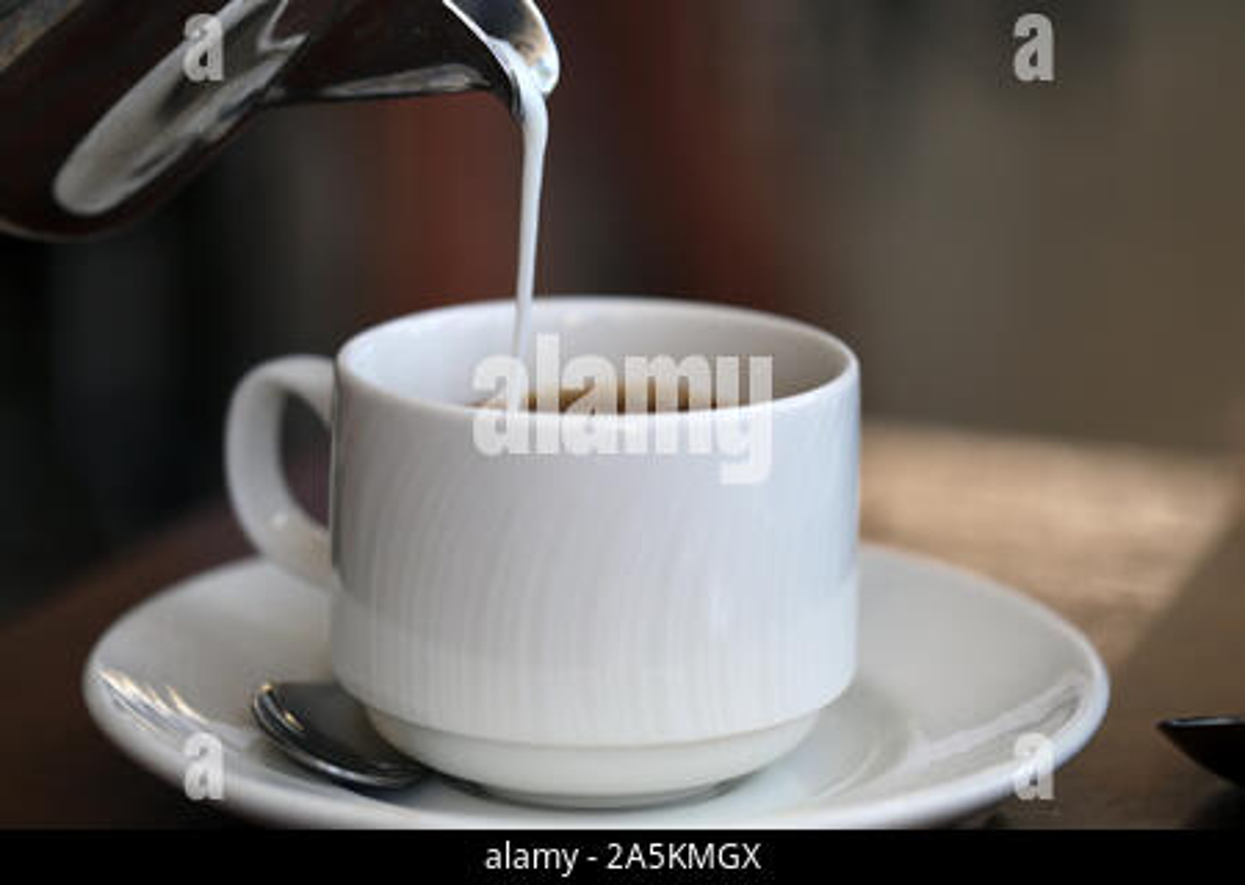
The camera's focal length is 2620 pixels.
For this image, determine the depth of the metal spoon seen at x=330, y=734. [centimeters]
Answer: 38.5
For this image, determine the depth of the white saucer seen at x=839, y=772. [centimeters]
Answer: 38.6
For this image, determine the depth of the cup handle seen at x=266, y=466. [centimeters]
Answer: 42.6
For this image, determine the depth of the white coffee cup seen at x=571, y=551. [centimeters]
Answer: 35.2
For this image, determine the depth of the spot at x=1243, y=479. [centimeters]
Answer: 52.8
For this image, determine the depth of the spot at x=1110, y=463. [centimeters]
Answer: 54.7
